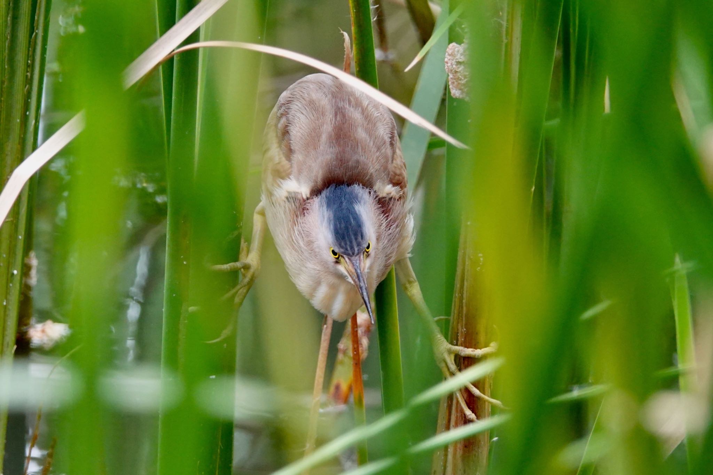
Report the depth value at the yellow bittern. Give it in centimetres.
approximately 49.7cm

